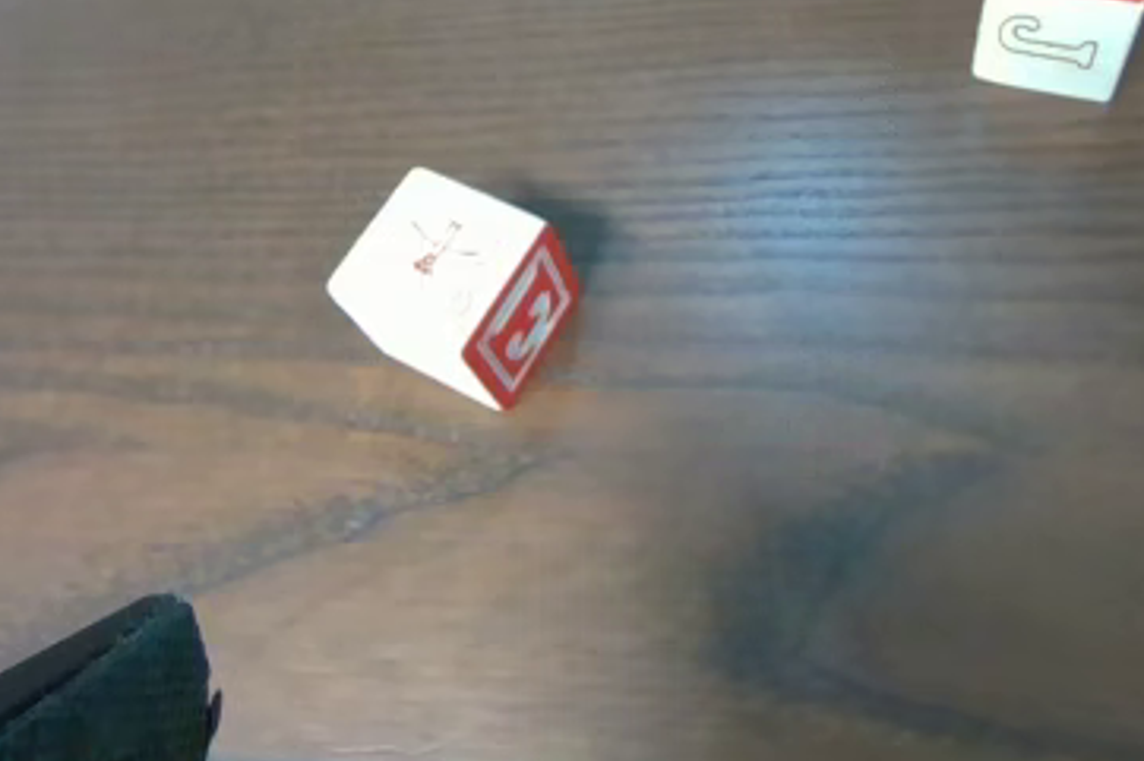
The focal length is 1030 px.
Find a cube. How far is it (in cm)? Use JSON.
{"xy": [456, 282], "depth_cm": 18.1}
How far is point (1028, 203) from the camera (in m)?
0.207
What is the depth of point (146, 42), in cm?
26.0
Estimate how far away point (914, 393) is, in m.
0.191
